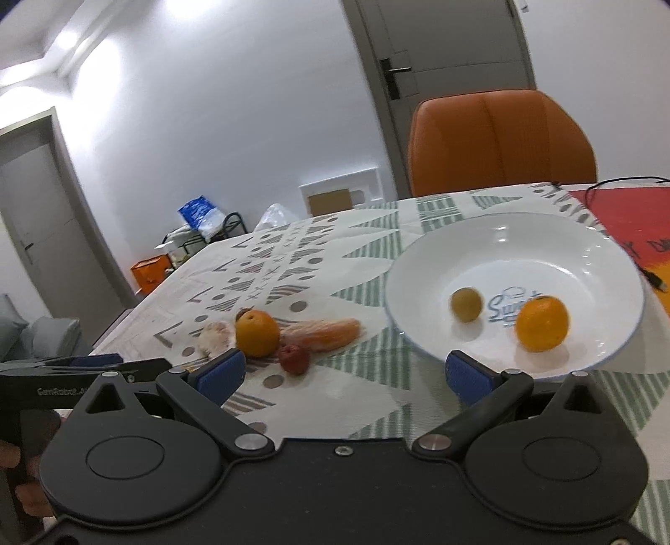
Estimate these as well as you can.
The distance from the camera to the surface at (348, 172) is 169 centimetres.
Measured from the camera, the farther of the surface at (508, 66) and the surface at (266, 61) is the surface at (266, 61).
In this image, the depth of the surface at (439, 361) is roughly 16 centimetres.
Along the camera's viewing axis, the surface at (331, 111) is 152 centimetres out.
